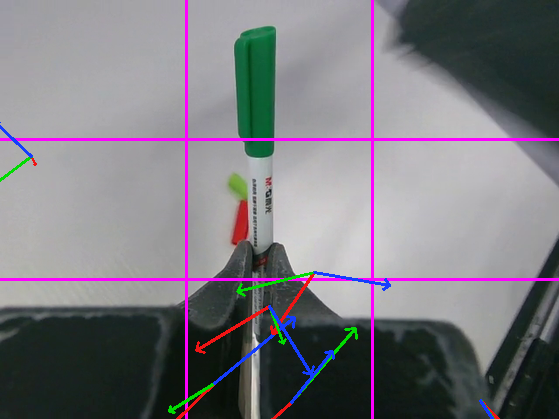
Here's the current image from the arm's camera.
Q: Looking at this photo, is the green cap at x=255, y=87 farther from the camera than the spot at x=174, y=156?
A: nope
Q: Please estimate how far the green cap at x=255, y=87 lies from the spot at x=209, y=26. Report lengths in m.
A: 0.350 m
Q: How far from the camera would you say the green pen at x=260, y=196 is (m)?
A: 0.132 m
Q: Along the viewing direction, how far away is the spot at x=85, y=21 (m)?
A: 0.350 m
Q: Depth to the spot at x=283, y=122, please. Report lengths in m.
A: 0.380 m
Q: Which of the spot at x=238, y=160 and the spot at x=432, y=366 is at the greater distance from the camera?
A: the spot at x=238, y=160
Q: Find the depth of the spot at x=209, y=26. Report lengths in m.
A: 0.402 m
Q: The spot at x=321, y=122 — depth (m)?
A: 0.397 m
